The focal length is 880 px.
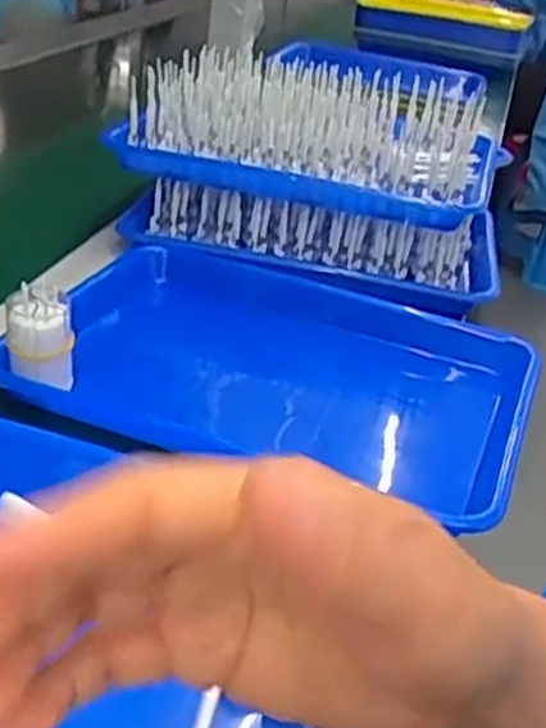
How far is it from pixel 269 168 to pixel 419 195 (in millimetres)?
128

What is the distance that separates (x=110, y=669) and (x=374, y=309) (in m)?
0.51

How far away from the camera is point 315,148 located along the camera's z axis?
78.0 centimetres

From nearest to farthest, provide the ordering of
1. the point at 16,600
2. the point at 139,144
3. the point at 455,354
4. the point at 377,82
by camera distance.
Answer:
the point at 16,600
the point at 455,354
the point at 139,144
the point at 377,82

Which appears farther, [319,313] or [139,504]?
[319,313]

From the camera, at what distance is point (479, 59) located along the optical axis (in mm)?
1837

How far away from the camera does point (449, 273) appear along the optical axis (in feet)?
2.58

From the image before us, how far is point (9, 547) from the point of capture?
171 millimetres

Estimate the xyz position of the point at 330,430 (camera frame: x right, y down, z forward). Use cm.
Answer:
(3.8, 4.4, 59.0)

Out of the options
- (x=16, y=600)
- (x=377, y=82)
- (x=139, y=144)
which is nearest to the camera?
(x=16, y=600)

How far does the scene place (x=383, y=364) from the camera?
27.51 inches

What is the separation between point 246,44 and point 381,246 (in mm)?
363

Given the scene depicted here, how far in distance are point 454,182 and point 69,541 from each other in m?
0.65

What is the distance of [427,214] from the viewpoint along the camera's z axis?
28.36 inches

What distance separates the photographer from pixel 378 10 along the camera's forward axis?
6.271 feet

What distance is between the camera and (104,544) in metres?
0.18

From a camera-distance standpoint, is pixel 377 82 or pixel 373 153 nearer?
pixel 373 153

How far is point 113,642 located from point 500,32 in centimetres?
184.8

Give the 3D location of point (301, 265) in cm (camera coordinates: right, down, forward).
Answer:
(2.4, -8.3, 75.3)

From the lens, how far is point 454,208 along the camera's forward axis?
726 mm

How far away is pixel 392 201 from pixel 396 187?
28 millimetres

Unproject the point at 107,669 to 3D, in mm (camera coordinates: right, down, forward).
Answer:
(-43, 78, 224)

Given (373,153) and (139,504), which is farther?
(373,153)
